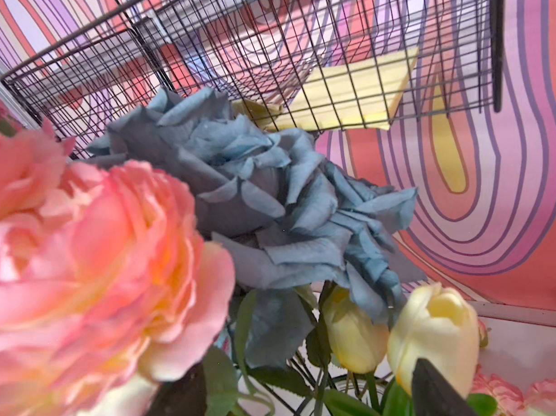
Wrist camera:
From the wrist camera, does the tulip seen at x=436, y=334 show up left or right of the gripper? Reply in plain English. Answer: Aligning the TCP with the tulip seen at x=436, y=334 requires a shift to the right.
